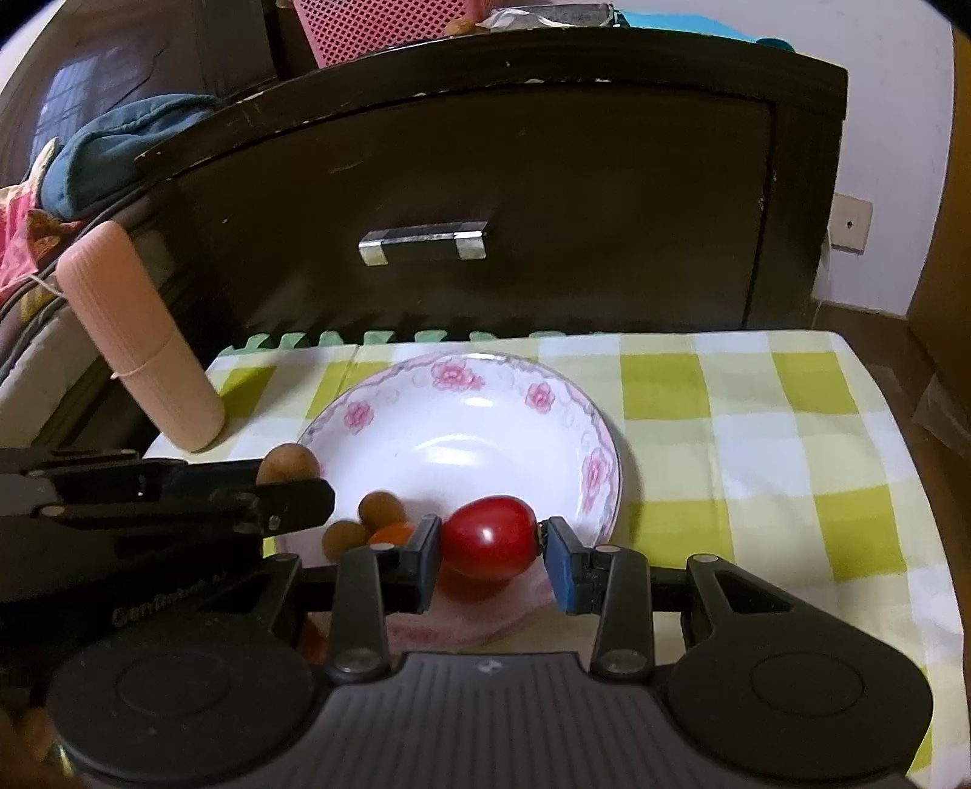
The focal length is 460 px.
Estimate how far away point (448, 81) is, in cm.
20.7
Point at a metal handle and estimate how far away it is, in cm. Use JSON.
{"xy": [453, 239], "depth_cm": 27.3}
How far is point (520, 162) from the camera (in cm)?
24.2
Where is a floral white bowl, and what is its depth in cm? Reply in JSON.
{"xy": [443, 431], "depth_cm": 27.5}
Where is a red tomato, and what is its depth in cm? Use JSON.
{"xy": [490, 541], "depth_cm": 13.0}
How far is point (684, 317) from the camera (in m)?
0.295
